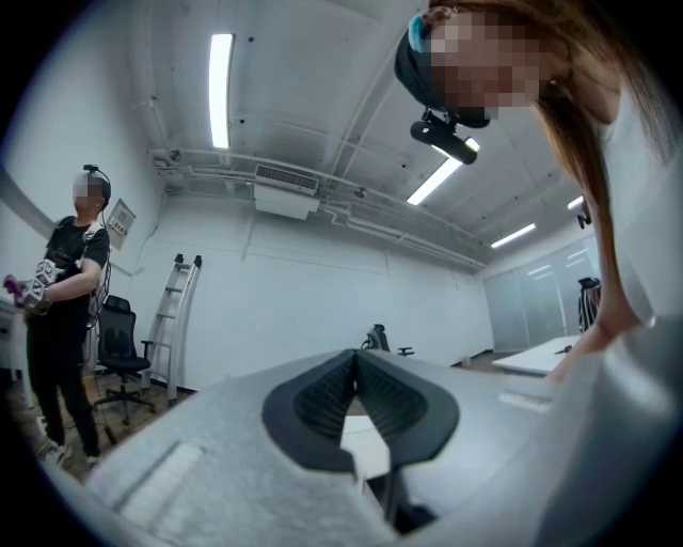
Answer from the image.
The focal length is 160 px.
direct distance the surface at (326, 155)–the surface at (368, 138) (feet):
2
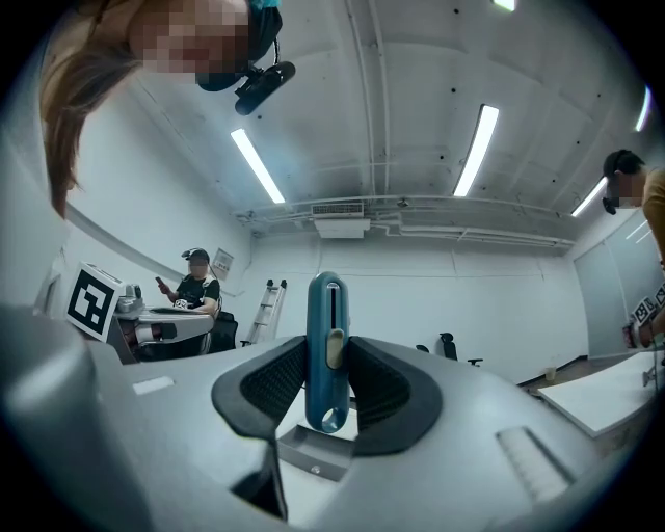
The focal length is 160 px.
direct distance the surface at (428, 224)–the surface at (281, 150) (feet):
9
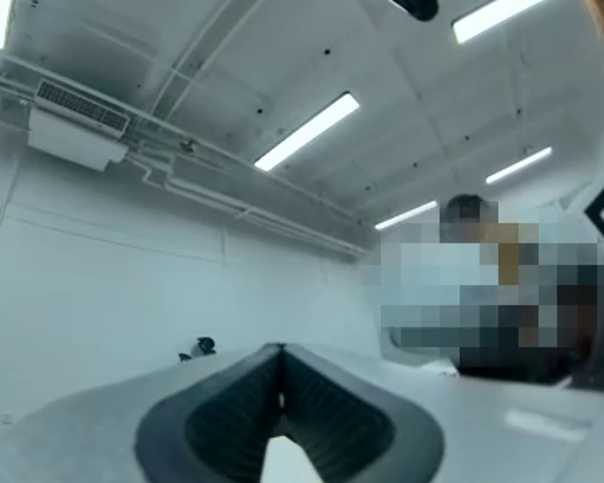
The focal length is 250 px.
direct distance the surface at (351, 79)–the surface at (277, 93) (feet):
3
